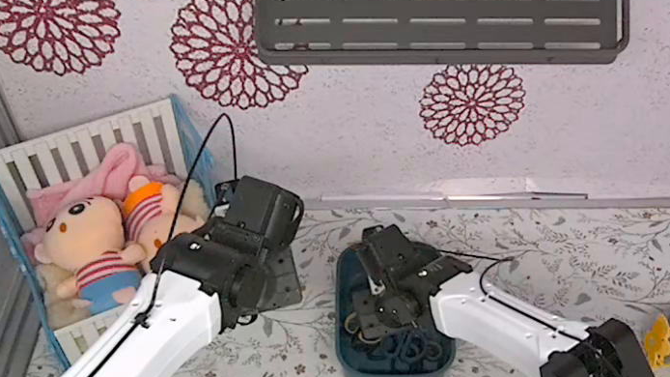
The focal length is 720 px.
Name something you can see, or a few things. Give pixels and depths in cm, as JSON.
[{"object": "pink plush doll", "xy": [76, 227], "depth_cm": 98.5}]
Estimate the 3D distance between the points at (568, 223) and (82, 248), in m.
0.78
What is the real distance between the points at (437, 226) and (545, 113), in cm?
25.5
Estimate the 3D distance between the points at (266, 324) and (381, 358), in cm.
18.7
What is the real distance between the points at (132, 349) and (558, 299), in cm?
76.4
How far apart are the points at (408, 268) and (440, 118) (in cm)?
43.1
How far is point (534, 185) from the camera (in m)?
1.29
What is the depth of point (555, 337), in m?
0.65
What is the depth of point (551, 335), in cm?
65.3
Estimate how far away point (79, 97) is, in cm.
111.7
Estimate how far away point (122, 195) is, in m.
1.08
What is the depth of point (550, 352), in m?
0.64
